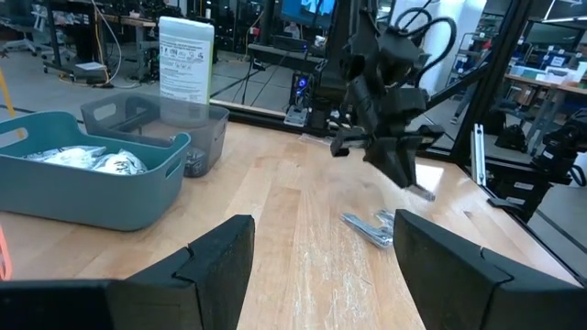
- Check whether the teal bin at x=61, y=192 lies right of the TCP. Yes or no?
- no
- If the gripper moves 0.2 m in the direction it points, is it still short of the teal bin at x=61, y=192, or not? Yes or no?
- no
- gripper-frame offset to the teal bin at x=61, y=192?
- left by 0.245 m / down by 0.068 m / forward by 0.171 m
